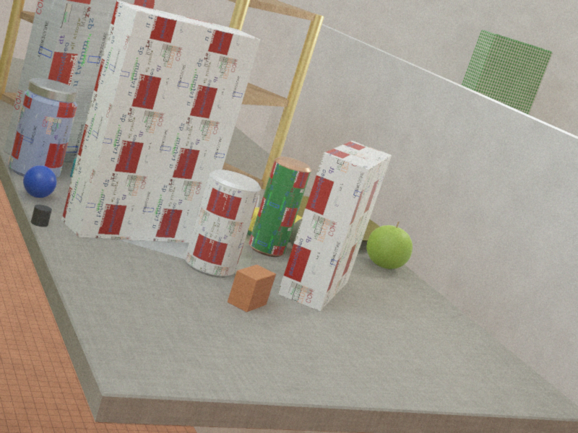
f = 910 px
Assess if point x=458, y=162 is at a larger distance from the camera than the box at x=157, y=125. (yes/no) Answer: Yes
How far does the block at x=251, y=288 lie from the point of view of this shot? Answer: ~1.048 m
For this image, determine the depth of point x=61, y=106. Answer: ~1.251 m
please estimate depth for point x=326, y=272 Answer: ~1.118 m
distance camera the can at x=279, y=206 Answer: ~1.248 m
